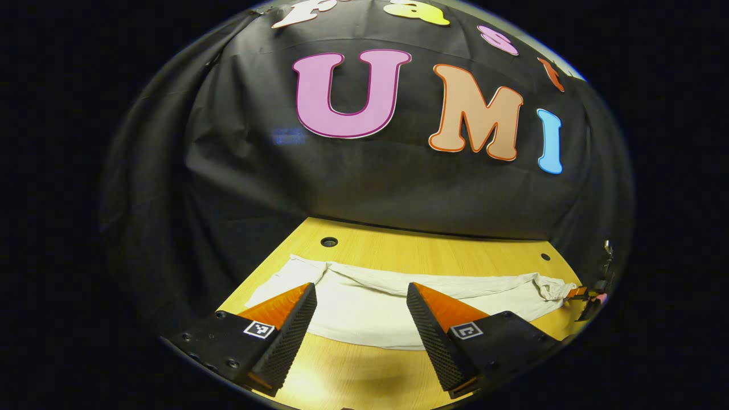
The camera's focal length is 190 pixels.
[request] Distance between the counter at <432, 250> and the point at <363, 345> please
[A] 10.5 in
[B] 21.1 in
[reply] A
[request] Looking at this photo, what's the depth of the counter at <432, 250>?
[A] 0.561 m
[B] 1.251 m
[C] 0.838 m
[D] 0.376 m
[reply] D
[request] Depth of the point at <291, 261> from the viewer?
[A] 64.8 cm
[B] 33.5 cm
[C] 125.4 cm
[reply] B
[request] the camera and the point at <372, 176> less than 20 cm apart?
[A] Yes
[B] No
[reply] B
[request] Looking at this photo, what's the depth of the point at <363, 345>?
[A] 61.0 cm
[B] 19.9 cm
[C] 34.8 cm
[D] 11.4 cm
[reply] B
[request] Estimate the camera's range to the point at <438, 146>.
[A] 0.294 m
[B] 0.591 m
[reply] A
